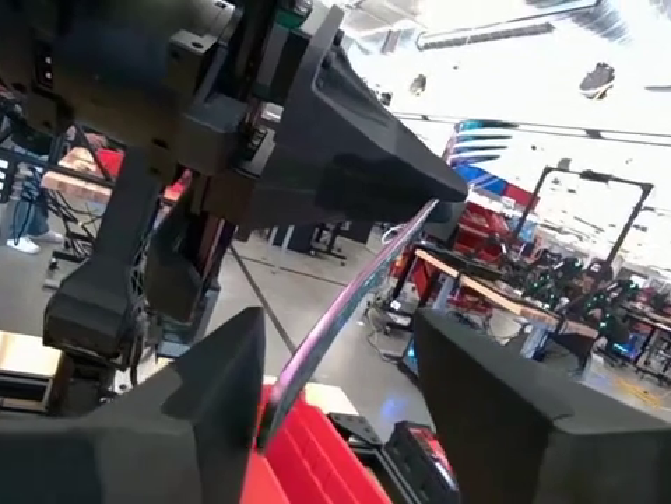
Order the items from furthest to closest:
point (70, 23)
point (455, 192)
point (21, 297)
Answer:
1. point (21, 297)
2. point (455, 192)
3. point (70, 23)

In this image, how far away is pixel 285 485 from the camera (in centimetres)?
47.0

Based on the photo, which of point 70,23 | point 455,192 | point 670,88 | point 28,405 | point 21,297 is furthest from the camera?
point 670,88

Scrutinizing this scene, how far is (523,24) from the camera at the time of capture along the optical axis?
12.174 feet

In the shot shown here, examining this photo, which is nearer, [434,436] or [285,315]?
[434,436]

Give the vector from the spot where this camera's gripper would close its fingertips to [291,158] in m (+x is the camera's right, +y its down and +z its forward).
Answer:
(-0.017, -0.050, 0.044)

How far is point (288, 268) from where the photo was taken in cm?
523.7

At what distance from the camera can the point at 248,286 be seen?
4197mm

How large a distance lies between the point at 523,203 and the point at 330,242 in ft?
8.79

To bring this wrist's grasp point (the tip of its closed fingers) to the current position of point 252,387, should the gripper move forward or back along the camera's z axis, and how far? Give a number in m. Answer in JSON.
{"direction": "back", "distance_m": 0.020}

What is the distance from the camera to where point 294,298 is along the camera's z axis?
4.36 m

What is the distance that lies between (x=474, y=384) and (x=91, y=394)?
1.531 ft

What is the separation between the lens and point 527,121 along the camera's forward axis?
15.173 feet

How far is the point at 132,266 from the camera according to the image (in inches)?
16.39

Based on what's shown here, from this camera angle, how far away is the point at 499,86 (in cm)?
451.2

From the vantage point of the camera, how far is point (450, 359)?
0.09 m

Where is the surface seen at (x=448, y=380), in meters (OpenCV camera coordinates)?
(0.022, 0.025, 0.090)

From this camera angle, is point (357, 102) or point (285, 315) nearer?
point (357, 102)

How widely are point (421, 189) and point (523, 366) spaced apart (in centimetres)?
9.4

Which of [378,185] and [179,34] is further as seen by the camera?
[378,185]

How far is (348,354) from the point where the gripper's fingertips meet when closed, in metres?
3.57

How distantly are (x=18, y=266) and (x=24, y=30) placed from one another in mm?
3227

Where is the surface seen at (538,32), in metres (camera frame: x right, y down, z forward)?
(1.589, -1.718, 3.674)

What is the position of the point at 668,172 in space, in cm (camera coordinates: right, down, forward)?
(298.3, -70.9, 430.0)

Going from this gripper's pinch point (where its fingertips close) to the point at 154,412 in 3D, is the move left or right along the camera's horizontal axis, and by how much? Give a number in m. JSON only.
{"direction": "left", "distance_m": 0.025}

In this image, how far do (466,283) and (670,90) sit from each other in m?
2.13

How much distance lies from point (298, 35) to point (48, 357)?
1.810 feet
